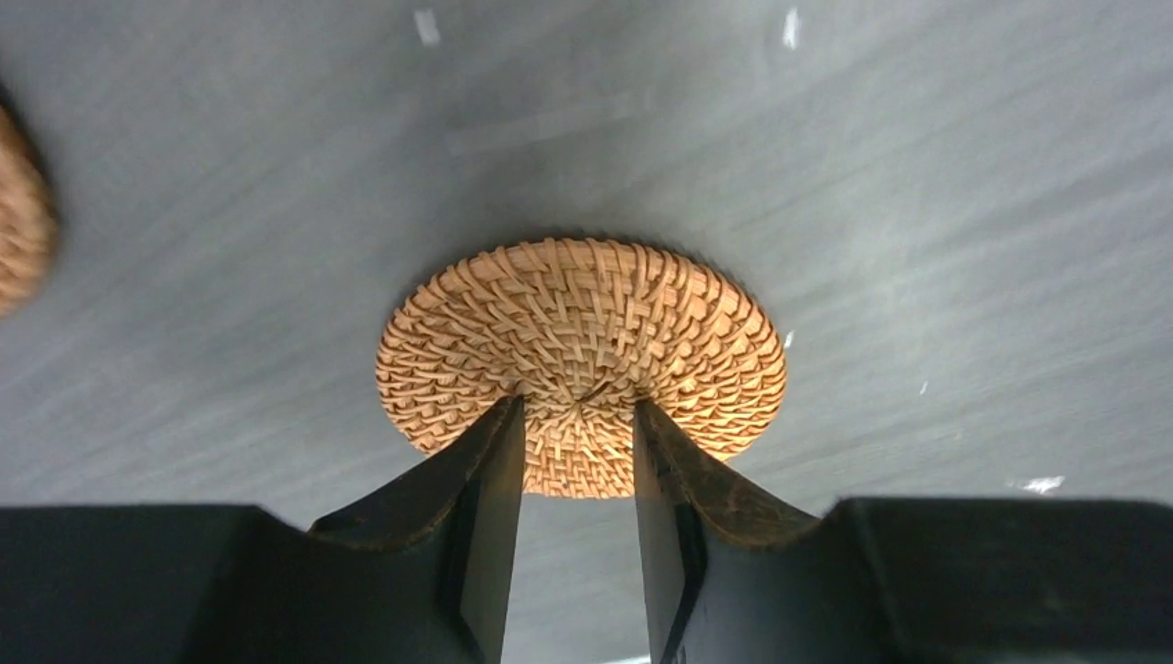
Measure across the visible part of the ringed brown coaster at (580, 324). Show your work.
Actual size ≈ 9.7 cm
Edges: (376, 368), (784, 368)
Size in pixels = 784 − 376 = 408 px
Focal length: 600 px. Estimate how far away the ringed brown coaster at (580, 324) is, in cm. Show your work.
Distance = focal length × actual size ÷ size in pixels = 600 × 9.7 ÷ 408 = 14.3 cm
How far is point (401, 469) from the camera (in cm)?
18.7
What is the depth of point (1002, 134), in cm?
10.5
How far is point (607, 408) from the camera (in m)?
0.151
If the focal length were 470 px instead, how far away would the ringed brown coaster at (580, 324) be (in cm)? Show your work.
Distance = focal length × actual size ÷ size in pixels = 470 × 9.7 ÷ 408 = 11.2 cm
